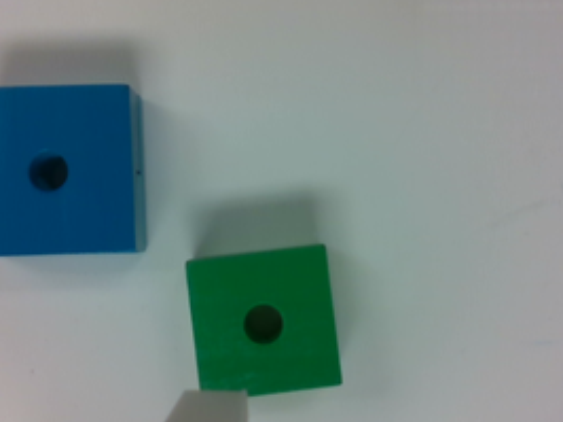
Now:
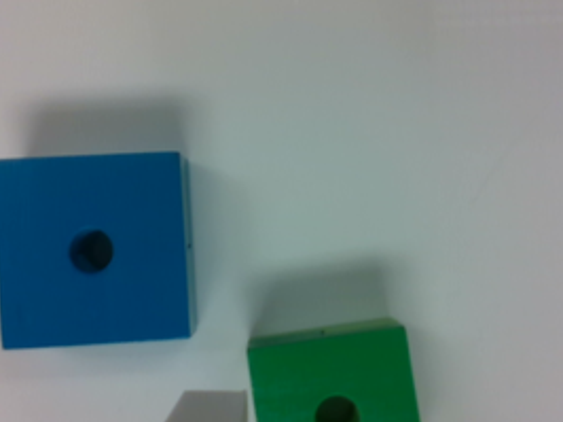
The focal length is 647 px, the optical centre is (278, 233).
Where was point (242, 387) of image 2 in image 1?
[183, 298]
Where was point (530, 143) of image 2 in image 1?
[449, 90]
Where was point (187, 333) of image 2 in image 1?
[133, 248]
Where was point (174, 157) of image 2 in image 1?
[124, 90]
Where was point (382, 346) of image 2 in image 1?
[304, 262]
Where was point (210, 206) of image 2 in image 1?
[161, 139]
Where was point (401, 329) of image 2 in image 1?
[321, 247]
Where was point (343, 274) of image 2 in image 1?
[279, 204]
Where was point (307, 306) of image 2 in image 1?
[246, 232]
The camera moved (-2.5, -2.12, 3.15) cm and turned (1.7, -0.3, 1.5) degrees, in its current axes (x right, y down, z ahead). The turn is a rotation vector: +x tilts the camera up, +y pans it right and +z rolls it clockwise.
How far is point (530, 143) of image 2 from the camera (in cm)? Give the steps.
Match in image 1: (449, 90)
Lens distortion: small
With the camera's turn undone = (449, 90) rotated by (-1.7, 0.3, -1.5) degrees = (448, 105)
Parallax in x = 448 − 530 = -82 px
Pixels from centre = 448 − 278 = 170 px
Depth = (focal length × move right − pixels from centre × move ahead) / parallax = (647 × (-2.5) − 170 × 3.15) / (-82) = (-1617.5 − 535.5) / (-82) = -2153 / (-82) = 26.3 cm
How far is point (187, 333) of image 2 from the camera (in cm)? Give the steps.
Match in image 1: (133, 248)
Lens distortion: small
With the camera's turn undone = (133, 248) rotated by (-1.7, 0.3, -1.5) degrees = (137, 271)
Parallax in y = 271 − 333 = -62 px
Pixels from centre = 271 − 233 = 38 px
Depth = (focal length × move down − pixels from centre × move ahead) / parallax = (647 × (-2.12) − 38 × 3.15) / (-62) = (-1371.64 − 119.7) / (-62) = -1491.34 / (-62) = 24.1 cm
